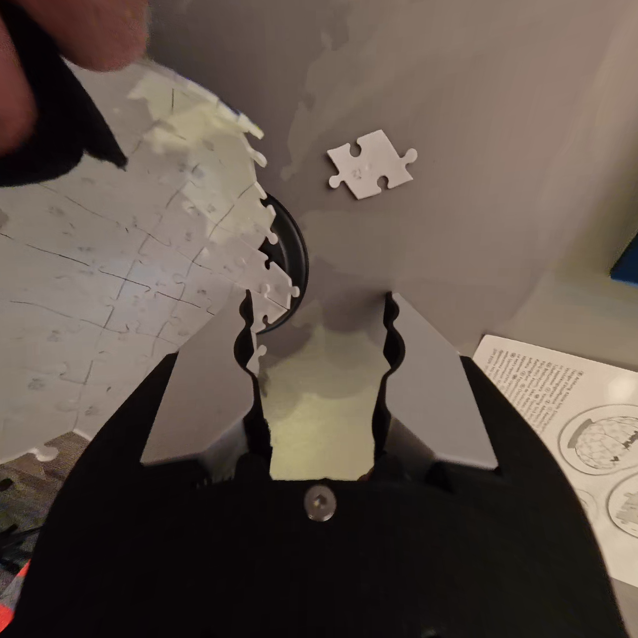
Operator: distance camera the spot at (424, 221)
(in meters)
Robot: 0.137 meters
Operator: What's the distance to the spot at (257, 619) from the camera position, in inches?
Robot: 1.5 inches
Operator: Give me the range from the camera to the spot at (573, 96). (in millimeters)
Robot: 111 millimeters
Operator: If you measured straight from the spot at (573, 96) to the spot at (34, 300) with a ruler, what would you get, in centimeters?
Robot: 23.2 centimeters
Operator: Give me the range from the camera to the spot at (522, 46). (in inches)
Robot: 4.3 inches
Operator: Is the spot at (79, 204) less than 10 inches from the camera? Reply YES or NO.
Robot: YES
